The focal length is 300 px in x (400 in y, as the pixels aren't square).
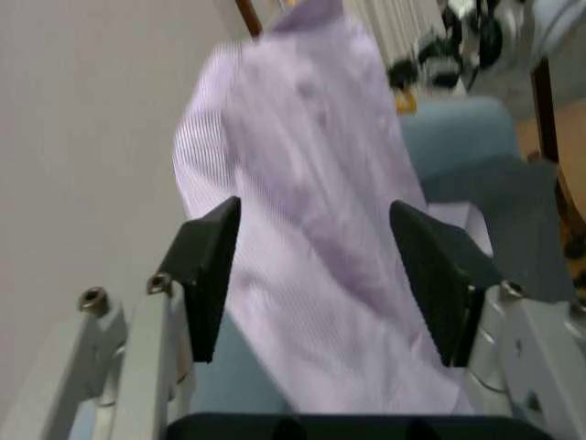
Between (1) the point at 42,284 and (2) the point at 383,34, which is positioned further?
(2) the point at 383,34

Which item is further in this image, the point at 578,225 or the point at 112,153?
the point at 578,225

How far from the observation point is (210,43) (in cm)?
97.4

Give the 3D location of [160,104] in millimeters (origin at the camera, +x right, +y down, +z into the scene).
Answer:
(-345, -235, 792)

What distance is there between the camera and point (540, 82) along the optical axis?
0.891m

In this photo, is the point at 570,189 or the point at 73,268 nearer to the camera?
the point at 73,268

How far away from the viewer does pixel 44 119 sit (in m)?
0.570

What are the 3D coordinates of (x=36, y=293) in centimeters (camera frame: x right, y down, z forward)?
(-44.0, 9.4, 51.2)

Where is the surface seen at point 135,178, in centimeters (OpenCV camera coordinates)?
(-36.6, -7.7, 70.2)

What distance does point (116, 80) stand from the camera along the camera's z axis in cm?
70.3

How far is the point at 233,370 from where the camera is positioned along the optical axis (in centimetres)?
70.1

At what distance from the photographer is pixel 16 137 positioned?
1.743 ft

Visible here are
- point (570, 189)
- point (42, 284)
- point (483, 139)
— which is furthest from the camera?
point (570, 189)

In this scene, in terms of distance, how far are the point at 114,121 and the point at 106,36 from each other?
15.9 centimetres

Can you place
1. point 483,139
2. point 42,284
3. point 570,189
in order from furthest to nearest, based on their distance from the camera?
point 570,189 > point 483,139 > point 42,284

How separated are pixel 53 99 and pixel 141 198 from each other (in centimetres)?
21.8

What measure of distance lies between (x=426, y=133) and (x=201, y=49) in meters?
0.716

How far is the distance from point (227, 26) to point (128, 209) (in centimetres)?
65.3

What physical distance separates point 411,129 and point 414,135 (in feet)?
0.049

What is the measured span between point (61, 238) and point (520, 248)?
0.944 metres

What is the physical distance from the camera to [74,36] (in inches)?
25.24

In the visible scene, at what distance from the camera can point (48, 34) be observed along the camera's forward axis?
0.599 m

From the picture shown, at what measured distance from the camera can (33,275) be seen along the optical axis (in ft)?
1.688
